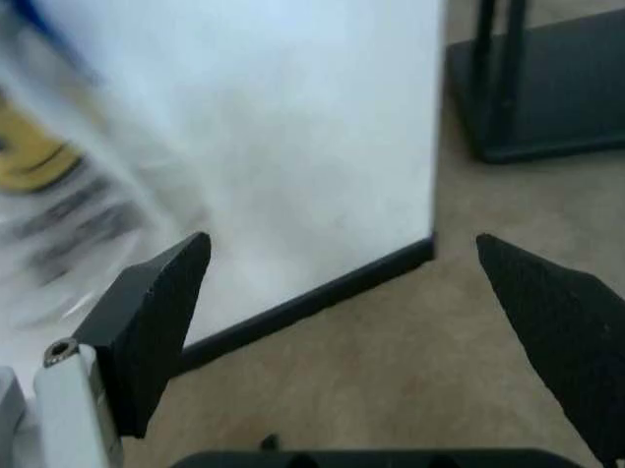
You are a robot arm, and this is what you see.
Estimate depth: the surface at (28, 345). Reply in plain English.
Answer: The surface at (28, 345) has a depth from the camera of 19.6 inches.
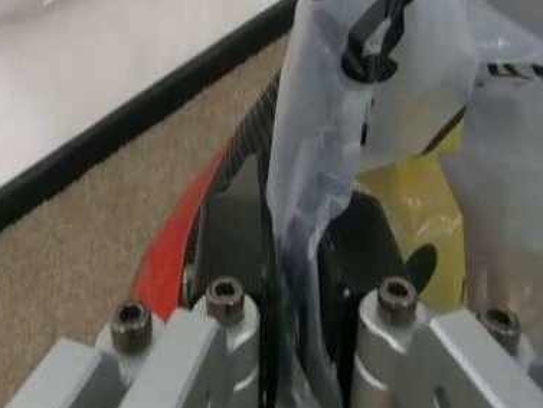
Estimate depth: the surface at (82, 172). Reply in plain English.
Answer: The surface at (82, 172) has a depth from the camera of 22.8 inches.
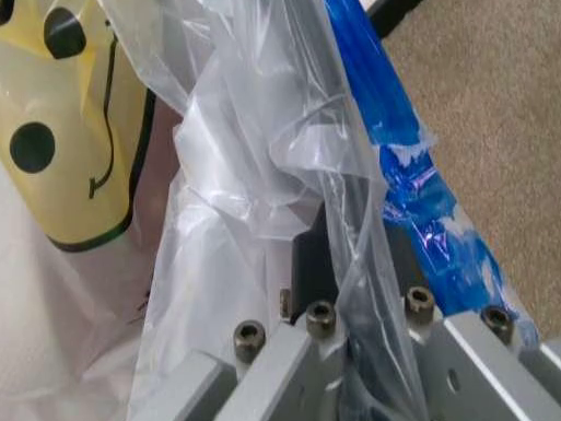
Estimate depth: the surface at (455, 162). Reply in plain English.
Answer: The surface at (455, 162) has a depth from the camera of 16.4 inches.
